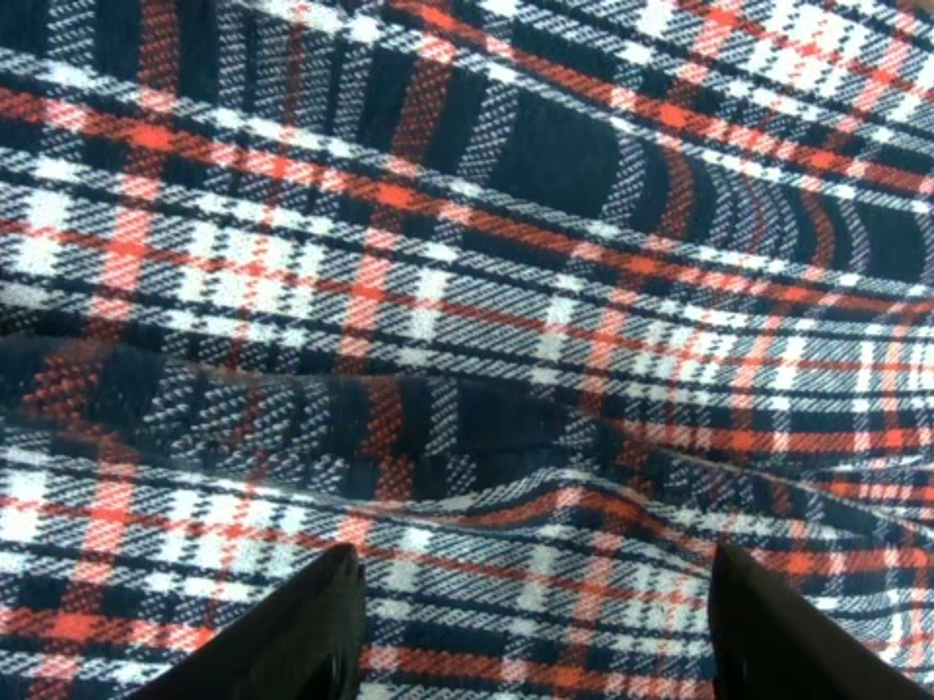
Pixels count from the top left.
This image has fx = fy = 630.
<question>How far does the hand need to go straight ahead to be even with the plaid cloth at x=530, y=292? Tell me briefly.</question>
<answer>Looks like 0.050 metres.</answer>
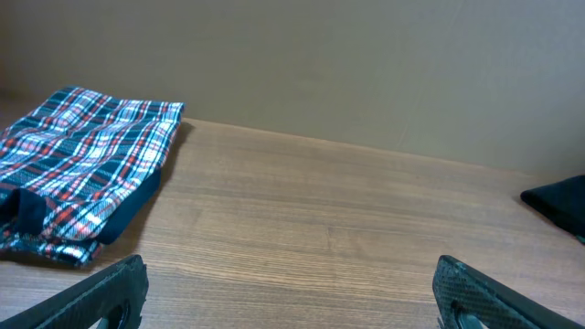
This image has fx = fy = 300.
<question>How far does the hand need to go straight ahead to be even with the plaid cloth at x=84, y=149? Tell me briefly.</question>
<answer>Looks like 0.299 metres.</answer>
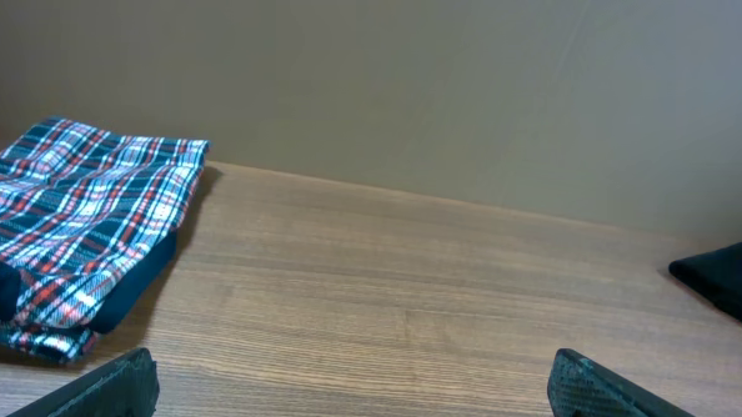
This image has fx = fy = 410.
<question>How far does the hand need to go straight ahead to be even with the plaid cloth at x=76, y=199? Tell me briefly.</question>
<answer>Looks like 0.306 metres.</answer>
